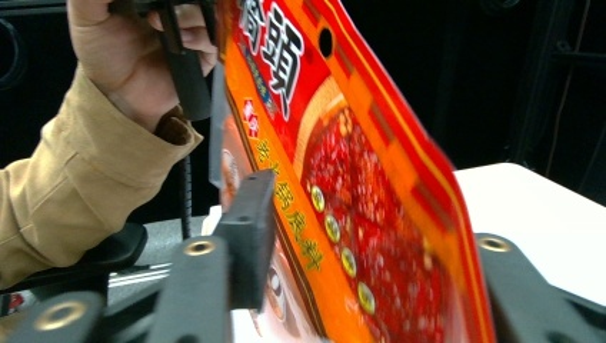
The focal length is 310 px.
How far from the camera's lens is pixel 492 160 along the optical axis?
4.746 feet

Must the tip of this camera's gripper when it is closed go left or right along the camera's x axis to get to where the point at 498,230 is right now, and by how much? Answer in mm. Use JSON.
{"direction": "right", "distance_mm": 247}

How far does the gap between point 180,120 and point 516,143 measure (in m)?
1.455

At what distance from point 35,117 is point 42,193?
93.7 cm

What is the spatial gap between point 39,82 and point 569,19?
180.7 centimetres

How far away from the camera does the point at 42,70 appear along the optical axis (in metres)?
0.950

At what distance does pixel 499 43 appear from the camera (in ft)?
3.954

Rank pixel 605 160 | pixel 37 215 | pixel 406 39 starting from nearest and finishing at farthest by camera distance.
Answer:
pixel 37 215 → pixel 406 39 → pixel 605 160

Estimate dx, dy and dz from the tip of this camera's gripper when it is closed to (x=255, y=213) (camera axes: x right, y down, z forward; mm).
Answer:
(-22, 3, -29)

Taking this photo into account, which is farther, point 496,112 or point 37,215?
point 496,112

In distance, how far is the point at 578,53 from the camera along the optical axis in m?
1.082

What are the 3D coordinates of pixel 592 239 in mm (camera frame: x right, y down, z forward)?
(354, 81, 375)

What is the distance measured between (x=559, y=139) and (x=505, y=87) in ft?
0.964

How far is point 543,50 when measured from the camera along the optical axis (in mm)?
1139

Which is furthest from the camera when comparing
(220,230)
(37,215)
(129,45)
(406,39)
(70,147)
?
(406,39)

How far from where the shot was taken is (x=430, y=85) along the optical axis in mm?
1236

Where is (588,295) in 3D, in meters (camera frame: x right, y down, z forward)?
(0.284, 0.122, 0.307)

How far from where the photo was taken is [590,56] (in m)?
1.045

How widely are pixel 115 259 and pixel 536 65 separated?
1470mm

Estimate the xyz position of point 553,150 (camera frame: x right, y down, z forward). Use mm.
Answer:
(1036, -90, 1264)

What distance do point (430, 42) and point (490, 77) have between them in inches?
12.83

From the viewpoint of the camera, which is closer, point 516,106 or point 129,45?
point 129,45

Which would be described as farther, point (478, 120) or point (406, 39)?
point (478, 120)

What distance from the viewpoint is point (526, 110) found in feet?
4.089

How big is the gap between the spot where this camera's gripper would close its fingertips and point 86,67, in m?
0.233

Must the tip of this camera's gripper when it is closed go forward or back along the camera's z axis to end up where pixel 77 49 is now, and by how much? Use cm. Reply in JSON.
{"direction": "forward", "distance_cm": 11.0}

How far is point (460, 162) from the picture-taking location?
142.1 centimetres
